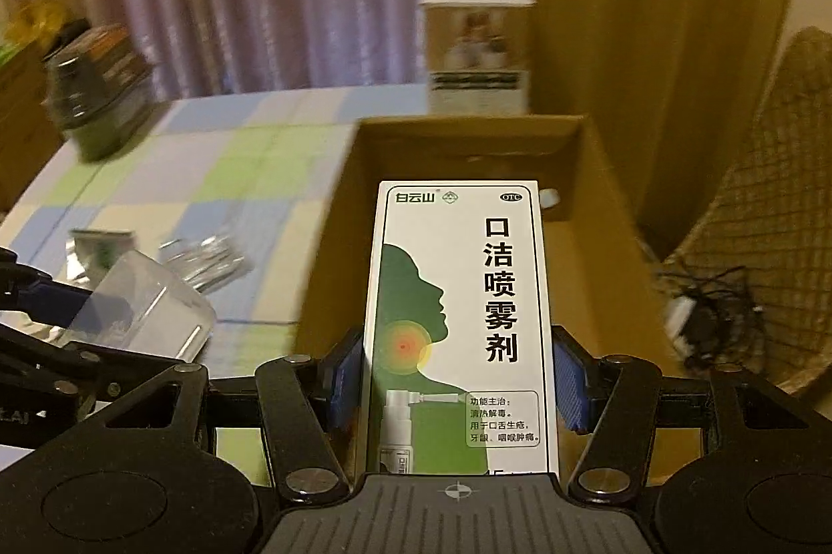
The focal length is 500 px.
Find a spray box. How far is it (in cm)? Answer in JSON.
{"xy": [463, 324], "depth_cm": 13.2}
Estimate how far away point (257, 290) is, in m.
0.46
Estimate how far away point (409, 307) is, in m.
0.14
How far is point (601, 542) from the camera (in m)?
0.05
